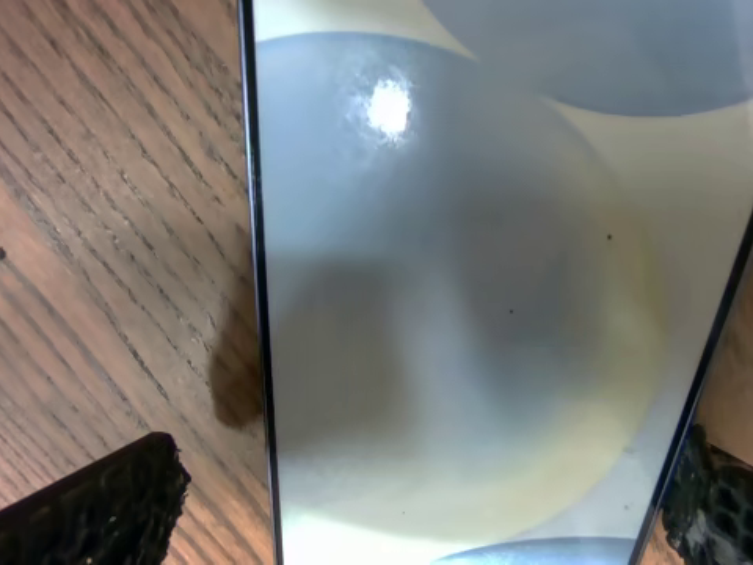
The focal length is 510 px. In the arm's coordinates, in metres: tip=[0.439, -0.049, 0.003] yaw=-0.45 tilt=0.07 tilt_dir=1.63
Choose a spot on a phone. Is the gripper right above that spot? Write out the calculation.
Phone: pixel (518, 151)
Going straight down, the gripper lands at: (427, 435)
Gap right in the image ≈ 0.014 m
Gap up in the image ≈ 0.056 m
Image right, in the arm's axes = (cos(yaw), sin(yaw)) = (cos(-0.45), sin(-0.45)) = (0.900, -0.435)
Image up, in the arm's axes = (-sin(yaw), cos(yaw)) = (0.435, 0.900)
Move = gap right · image right + gap up · image up = 0.014 · (0.900, -0.435) + 0.056 · (0.435, 0.900) = (0.037, 0.044) m
Target = tip + move = (0.439, -0.049) + (0.037, 0.044) = (0.476, -0.005) m
Length of the move = √(0.037² + 0.044²) = 0.057 m
Lined up (within 0.02 m)? 0.057 ≥ 0.02, so no
